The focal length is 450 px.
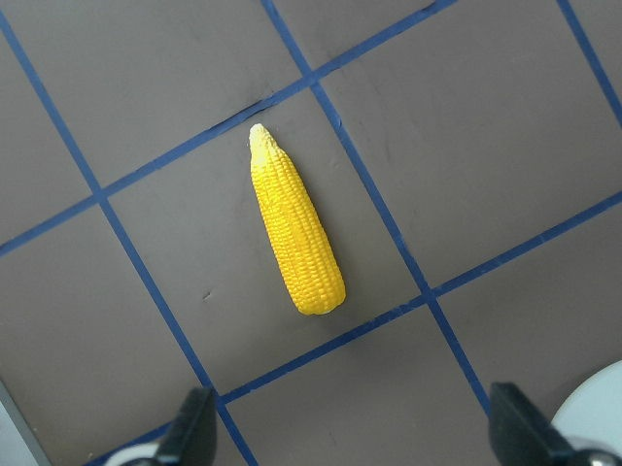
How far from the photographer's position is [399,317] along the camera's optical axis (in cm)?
44.2

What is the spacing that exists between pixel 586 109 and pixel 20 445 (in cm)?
65.2

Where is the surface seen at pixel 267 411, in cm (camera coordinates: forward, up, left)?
(45.4, -18.1, 4.8)

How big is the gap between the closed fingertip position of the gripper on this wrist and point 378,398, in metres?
0.312

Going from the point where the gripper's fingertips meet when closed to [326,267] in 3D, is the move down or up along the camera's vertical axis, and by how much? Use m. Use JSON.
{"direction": "up", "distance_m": 0.027}

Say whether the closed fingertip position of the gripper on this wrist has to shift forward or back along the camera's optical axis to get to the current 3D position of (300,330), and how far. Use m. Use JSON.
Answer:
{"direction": "forward", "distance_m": 0.287}

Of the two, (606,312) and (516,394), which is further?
(606,312)

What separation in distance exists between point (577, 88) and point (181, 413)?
17.62 inches

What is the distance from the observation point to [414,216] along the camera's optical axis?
0.434m

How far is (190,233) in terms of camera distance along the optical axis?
44.3 cm

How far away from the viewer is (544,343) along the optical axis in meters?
0.439

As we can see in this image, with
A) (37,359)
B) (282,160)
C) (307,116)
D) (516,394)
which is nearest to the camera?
(516,394)

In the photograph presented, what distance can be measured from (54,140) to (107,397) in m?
0.264

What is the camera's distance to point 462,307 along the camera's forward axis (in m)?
0.439

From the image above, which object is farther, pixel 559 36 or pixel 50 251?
pixel 50 251

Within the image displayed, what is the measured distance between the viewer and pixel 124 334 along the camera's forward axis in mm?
453

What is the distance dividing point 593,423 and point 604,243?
0.543 ft

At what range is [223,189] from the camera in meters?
0.439

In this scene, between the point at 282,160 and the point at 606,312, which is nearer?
the point at 282,160

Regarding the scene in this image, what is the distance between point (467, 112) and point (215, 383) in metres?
0.364

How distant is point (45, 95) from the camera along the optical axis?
43.8cm

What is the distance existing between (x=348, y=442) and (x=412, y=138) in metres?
0.309

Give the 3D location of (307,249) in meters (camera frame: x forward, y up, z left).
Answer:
(0.395, -0.016, 0.007)

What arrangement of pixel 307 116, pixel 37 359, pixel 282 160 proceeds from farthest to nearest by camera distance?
pixel 37 359
pixel 307 116
pixel 282 160

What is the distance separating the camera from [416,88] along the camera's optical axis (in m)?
0.425

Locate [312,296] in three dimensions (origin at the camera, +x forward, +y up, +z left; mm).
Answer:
(398, -57, 2)

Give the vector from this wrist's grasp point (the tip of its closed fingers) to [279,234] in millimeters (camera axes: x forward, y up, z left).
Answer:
(237, 57, 44)
